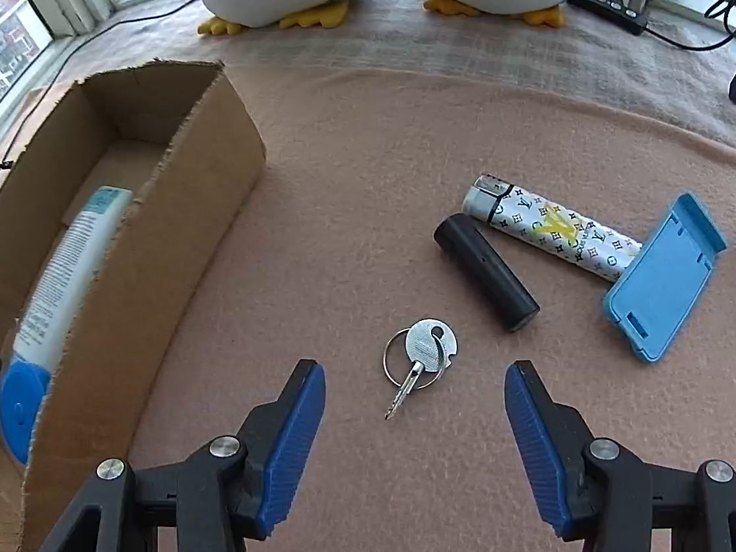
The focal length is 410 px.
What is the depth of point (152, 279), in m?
0.14
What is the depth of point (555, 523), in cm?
6.4
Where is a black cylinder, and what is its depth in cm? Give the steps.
Location: (487, 271)
Opposite edges: (446, 219), (528, 321)
Size in pixels = √((528 − 446)² + (321 − 219)²) = 131 px
Actual size ≈ 5.3 cm
Depth = focal length × actual size / size in pixels = 410 × 5.3 / 131 = 16.6 cm
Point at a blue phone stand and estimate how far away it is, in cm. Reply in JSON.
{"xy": [666, 277], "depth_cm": 15.0}
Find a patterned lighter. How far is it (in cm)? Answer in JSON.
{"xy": [550, 227], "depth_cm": 16.6}
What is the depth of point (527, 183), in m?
0.19
